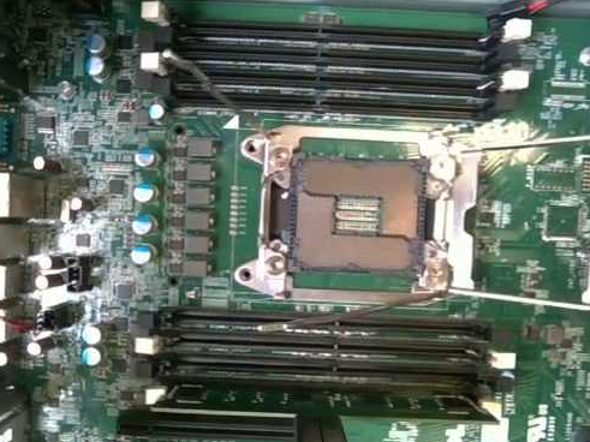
**How far back from the lens is the surface at (530, 305)?
A: 43.3 cm
B: 10.3 cm
C: 21.1 cm
D: 5.0 cm**
C: 21.1 cm

**How far off is the surface at (166, 178) from whoever took this picture?
A: 10.5 cm
B: 5.3 cm
C: 2.7 cm
D: 20.9 cm**
D: 20.9 cm

**Depth reading at the surface at (441, 242)?
A: 20.6 cm
B: 36.7 cm
C: 11.5 cm
D: 65.5 cm**
A: 20.6 cm

**Is the surface at (111, 386) less than 36 cm from the camera?
A: Yes
B: No**
A: Yes

**I need to know if the surface at (171, 215) is closer than 40 cm to the camera.
A: Yes
B: No**
A: Yes

**Report the point-to-point distance between the surface at (389, 352) and the surface at (441, 242).
A: 10.0 cm
B: 18.8 cm
C: 2.9 cm
D: 5.4 cm**
D: 5.4 cm

